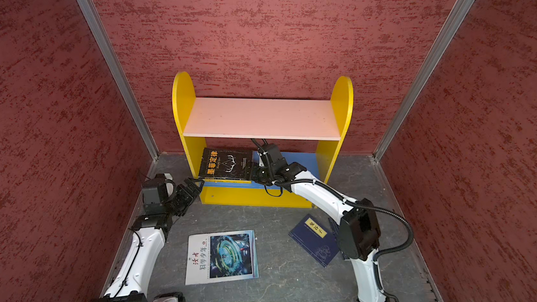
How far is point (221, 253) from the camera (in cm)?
89.3
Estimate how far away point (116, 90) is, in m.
0.95
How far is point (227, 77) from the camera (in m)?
0.95
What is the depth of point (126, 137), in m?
1.01
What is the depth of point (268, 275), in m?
0.85
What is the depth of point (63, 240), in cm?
67.4
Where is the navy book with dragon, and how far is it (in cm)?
(324, 253), 89.9 cm
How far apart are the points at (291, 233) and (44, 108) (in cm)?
88.2
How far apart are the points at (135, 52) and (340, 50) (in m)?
0.77
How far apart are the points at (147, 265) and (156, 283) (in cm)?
40.2
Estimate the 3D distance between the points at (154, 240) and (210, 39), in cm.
71.4
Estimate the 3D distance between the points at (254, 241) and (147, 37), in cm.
86.1
